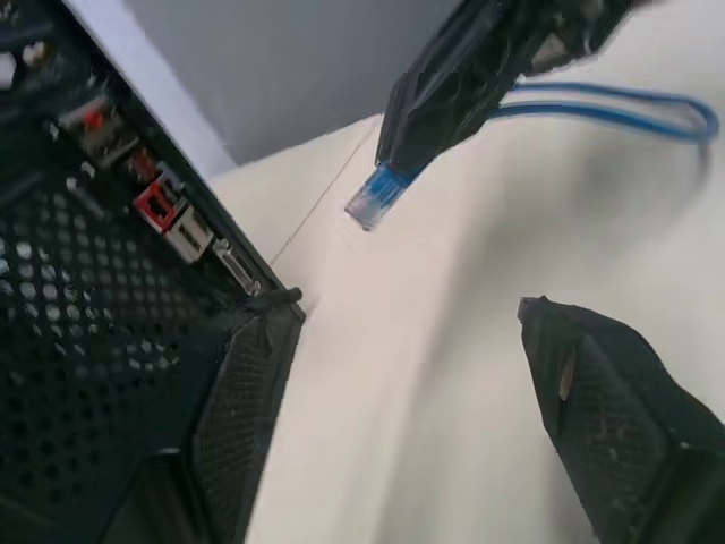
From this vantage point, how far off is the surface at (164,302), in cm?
20.2 cm, roughly.

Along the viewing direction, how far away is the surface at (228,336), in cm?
Roughly 7.7 cm from the viewpoint.

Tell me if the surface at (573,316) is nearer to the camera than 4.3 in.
Yes.

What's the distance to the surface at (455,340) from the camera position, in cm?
The depth is 23.2 cm.

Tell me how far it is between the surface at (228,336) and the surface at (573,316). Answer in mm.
Estimated: 63 mm.

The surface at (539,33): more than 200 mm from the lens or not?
No.

